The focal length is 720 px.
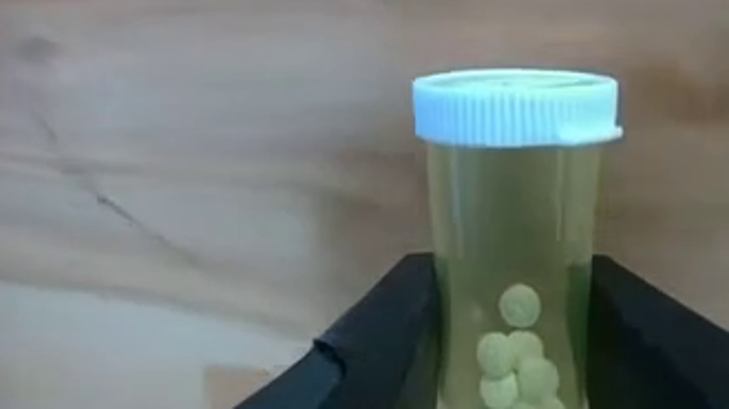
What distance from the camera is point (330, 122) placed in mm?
121

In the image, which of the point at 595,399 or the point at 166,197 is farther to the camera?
the point at 166,197

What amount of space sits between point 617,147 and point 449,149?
3.2 cm

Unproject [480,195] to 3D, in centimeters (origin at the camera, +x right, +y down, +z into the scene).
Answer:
(1.5, -0.1, 8.8)

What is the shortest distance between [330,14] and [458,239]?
47 mm

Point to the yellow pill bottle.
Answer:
[515, 295]

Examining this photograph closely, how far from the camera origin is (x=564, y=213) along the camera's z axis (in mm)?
88

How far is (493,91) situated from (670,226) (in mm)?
41

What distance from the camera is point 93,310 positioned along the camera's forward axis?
15.0cm

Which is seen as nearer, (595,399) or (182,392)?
(595,399)

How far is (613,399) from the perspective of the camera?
8.6 cm

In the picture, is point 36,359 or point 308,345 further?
point 36,359

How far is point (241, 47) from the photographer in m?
0.124

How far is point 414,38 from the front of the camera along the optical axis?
0.367ft

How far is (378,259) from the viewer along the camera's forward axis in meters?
0.124

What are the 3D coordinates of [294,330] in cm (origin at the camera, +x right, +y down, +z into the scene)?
(-1.2, 2.3, 13.3)

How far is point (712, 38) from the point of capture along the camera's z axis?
9.6 cm
